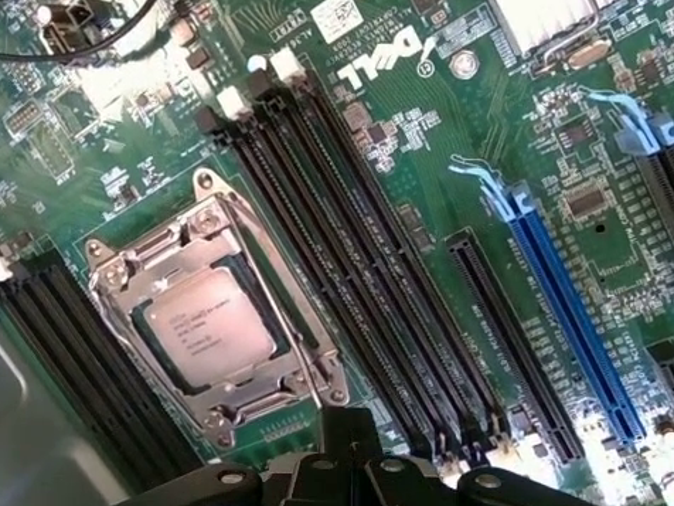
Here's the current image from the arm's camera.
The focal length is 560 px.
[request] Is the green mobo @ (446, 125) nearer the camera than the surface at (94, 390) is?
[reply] yes
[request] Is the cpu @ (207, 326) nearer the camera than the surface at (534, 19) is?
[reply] no
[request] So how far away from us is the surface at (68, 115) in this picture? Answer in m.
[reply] about 0.200 metres
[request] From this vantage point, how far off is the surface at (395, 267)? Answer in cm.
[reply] about 19.4 centimetres
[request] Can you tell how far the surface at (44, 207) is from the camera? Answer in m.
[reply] about 0.213 metres
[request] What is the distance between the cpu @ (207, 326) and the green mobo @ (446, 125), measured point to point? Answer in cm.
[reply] about 11.1 centimetres
